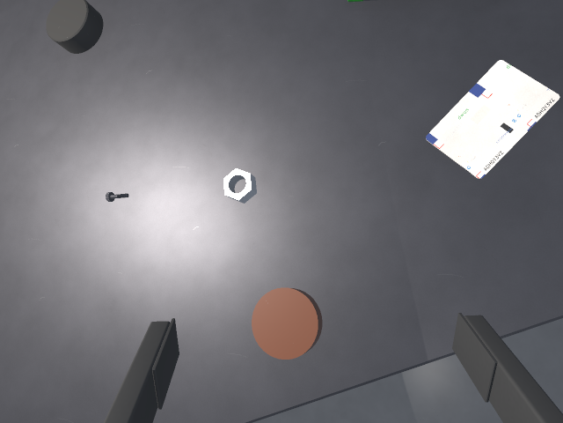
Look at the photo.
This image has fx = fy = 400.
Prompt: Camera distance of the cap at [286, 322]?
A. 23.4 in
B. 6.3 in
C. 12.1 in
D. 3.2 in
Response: C

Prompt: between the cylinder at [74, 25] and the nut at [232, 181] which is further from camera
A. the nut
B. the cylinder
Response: B

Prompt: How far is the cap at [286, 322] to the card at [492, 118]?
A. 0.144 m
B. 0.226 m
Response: B

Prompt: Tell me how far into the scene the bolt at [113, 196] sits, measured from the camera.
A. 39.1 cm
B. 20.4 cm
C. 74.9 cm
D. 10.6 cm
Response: A

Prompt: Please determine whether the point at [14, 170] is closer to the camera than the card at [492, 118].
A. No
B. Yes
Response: A

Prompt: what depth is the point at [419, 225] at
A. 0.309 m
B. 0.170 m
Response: A

